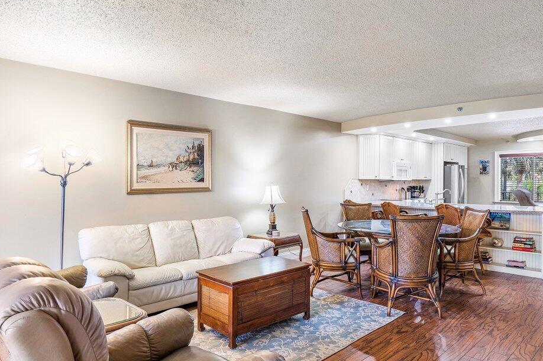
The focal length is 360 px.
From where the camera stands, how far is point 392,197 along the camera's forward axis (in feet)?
27.0

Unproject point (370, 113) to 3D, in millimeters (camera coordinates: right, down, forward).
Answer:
(1717, -1159, 6139)

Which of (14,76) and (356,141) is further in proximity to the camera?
(356,141)

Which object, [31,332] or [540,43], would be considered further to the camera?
[540,43]

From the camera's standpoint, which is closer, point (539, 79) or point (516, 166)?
point (539, 79)

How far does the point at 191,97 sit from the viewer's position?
490cm

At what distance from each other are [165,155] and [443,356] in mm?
3698

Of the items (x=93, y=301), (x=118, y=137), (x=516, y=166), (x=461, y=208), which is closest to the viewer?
(x=93, y=301)

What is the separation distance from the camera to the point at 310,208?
647 cm

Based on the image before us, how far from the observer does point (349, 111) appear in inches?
235

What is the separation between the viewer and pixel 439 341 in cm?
298

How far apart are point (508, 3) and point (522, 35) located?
0.66 meters

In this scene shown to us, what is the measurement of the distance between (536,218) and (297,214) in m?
3.65

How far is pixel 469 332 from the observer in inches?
124

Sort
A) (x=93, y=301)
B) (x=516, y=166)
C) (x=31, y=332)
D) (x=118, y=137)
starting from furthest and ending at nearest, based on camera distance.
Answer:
(x=516, y=166) > (x=118, y=137) > (x=93, y=301) > (x=31, y=332)

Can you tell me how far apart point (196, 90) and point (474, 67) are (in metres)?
3.21

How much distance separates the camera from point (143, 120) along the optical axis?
4.46m

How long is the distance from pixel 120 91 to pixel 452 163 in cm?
769

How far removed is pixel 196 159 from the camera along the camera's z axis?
4.89 meters

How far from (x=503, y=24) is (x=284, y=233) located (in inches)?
152

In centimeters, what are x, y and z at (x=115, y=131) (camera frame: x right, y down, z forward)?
(-181, -57, 426)

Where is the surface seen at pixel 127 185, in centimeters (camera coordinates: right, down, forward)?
(-171, 7, 432)

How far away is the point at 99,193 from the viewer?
414cm
